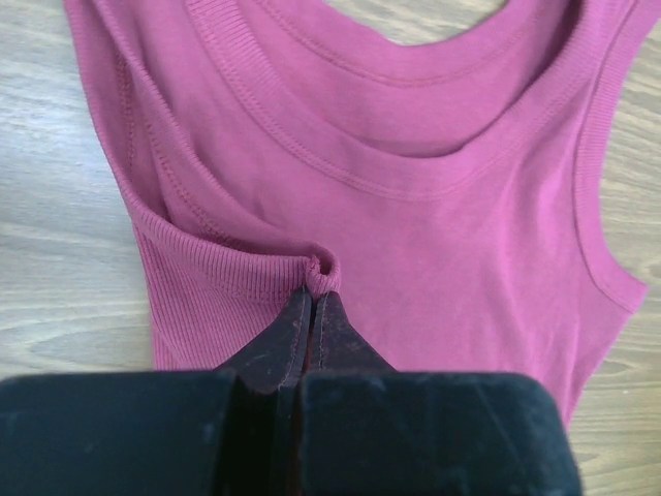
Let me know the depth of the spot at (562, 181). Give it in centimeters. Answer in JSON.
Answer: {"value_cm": 22.2}
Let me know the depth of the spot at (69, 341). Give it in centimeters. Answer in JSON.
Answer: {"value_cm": 17.1}
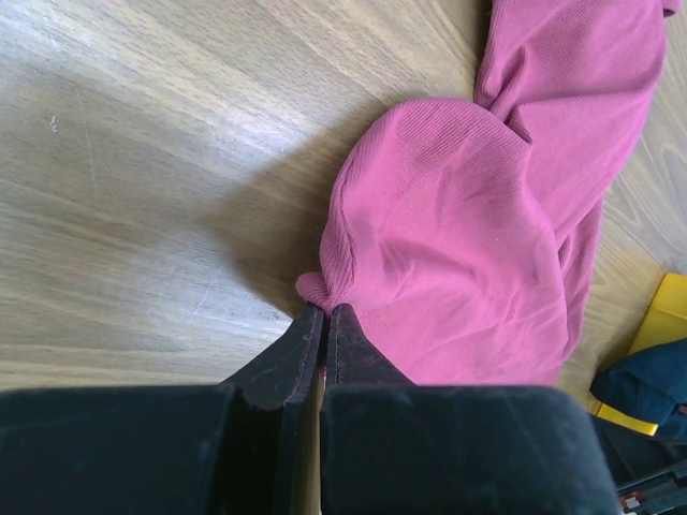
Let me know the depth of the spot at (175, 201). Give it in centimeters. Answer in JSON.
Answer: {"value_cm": 17.3}
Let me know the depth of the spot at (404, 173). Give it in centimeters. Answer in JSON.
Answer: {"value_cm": 22.2}
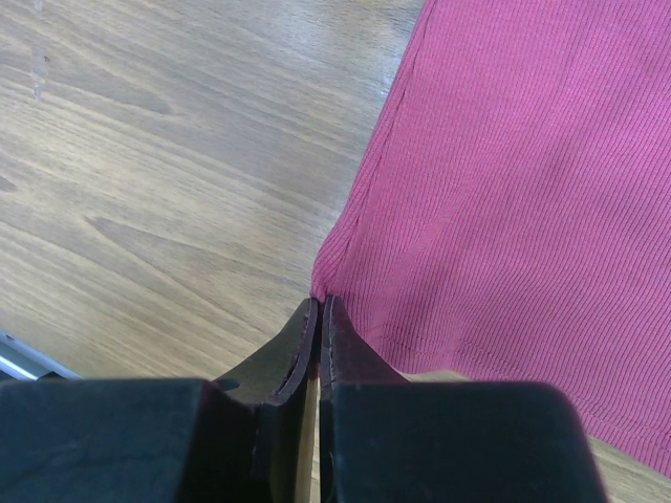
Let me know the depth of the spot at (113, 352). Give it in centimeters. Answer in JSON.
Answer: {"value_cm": 24.4}
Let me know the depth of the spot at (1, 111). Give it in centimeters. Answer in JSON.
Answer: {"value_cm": 21.9}
